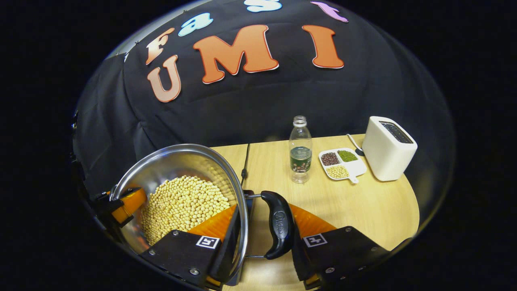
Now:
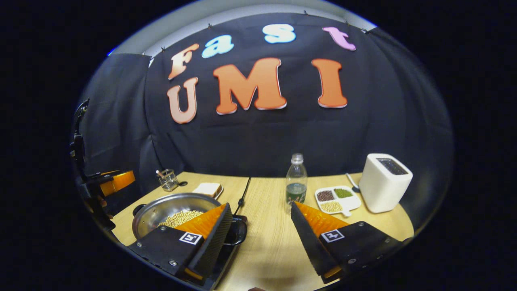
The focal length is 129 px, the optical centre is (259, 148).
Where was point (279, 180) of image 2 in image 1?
[280, 143]
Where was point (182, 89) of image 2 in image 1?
[162, 70]
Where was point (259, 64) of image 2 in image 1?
[244, 31]
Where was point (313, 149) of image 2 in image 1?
[312, 109]
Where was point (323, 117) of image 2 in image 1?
[320, 78]
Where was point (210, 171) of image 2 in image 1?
[206, 143]
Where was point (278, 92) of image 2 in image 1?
[268, 54]
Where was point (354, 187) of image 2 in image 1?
[357, 149]
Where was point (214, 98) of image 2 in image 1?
[198, 70]
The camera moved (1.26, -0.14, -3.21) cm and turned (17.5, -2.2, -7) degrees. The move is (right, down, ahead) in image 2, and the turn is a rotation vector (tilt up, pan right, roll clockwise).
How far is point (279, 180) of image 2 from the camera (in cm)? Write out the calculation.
Same point in image 1: (280, 143)
Lens distortion: too large to triangulate
Depth by eye ≈ 62.7 cm
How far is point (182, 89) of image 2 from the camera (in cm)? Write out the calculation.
Same point in image 1: (162, 70)
Lens distortion: too large to triangulate
Depth by eye ≈ 69.3 cm
